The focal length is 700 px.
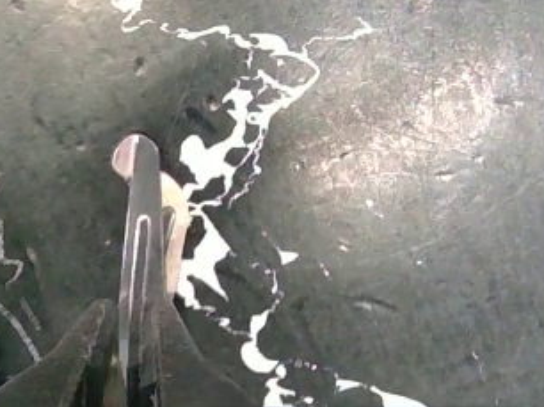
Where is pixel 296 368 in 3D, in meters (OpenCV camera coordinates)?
(0.006, 0.041, 0.176)

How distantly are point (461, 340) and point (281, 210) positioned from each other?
55 millimetres

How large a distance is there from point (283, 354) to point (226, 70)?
0.071m

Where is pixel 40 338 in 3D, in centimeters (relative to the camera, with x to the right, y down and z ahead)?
(-5.8, 3.4, 16.9)

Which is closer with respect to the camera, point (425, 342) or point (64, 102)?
point (64, 102)

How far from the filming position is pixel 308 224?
16.3cm

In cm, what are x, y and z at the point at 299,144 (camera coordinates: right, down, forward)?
(0.6, -1.3, 15.6)

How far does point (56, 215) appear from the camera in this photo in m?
0.158

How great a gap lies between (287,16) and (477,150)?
0.050 meters

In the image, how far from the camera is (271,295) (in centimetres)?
16.8

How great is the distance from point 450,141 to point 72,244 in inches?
3.46

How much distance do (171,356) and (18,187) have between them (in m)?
0.073

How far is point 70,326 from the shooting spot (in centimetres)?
16.9

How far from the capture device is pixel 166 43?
5.77 inches

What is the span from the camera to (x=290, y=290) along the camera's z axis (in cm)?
16.8

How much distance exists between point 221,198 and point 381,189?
0.116 ft

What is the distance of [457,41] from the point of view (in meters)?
0.151

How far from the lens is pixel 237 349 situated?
0.173 meters

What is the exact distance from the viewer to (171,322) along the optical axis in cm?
12.2

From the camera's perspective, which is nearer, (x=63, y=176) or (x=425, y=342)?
(x=63, y=176)
